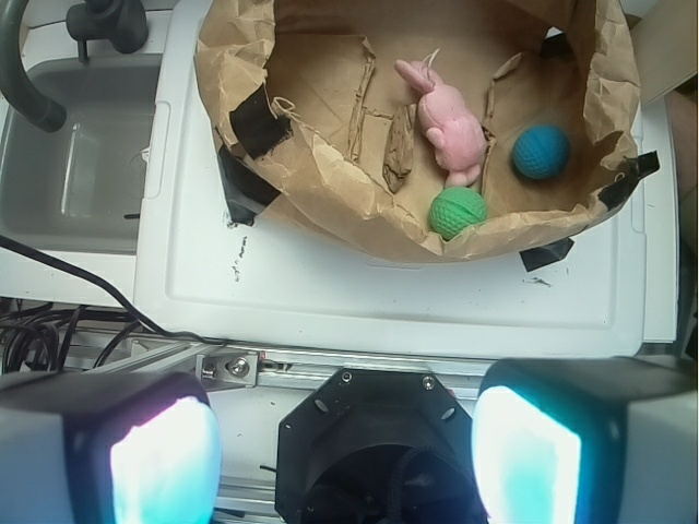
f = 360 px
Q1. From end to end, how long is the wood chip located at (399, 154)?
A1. Roughly 6.5 cm

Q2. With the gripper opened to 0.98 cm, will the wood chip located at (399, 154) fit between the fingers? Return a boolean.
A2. False

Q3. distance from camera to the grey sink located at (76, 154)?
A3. Roughly 36.2 cm

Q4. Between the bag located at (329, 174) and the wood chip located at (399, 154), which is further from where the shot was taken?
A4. The wood chip

